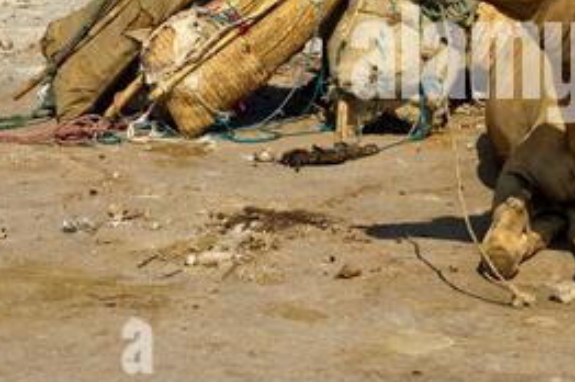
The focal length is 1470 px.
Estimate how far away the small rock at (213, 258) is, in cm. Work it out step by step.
Endpoints: (185, 258), (235, 258)
True size ~ 23.3 cm
Size in pixels = 235 - 185 = 50 px
Distance from the camera = focal length * true size / size in pixels = 1470 * 23.3 / 50 = 685.0 cm
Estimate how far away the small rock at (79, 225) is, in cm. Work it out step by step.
Endpoints: (61, 227), (97, 224)
True size ~ 18.8 cm
Size in pixels = sqrt((97 - 61)**2 + (227 - 224)**2) = 36 px
Distance from the camera = focal length * true size / size in pixels = 1470 * 18.8 / 36 = 767.7 cm
